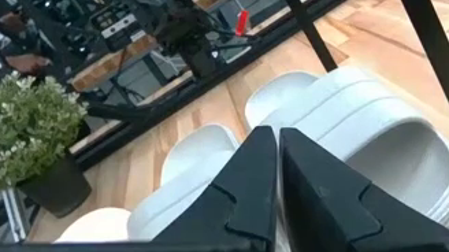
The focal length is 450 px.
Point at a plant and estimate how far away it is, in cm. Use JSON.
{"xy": [17, 130], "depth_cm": 57.4}
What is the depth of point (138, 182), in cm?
61.4
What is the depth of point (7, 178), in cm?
56.7
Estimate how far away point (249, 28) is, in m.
0.886
